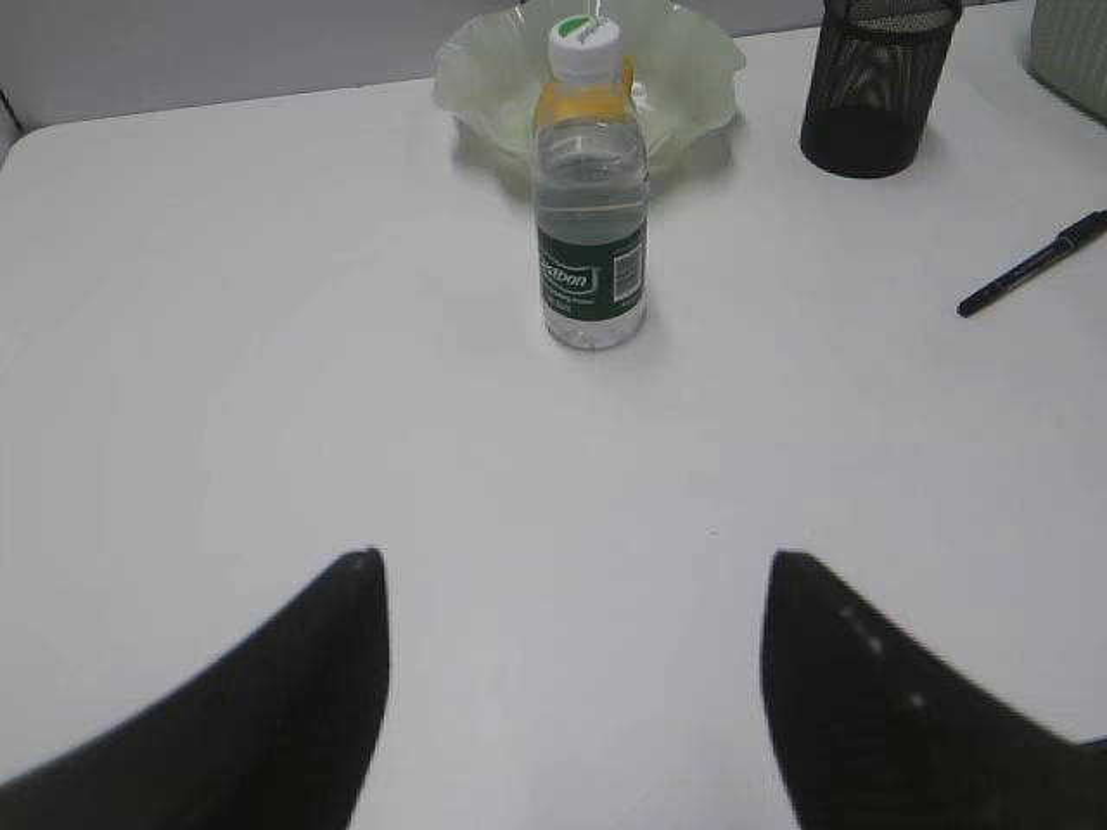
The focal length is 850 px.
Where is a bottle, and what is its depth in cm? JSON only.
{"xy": [590, 147], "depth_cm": 39.4}
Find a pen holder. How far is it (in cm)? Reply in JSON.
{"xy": [883, 47], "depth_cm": 51.5}
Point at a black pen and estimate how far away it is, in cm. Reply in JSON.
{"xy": [1075, 237], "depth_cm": 51.2}
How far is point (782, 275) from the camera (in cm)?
51.4
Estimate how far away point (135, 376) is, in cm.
48.3
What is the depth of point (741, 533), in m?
0.399
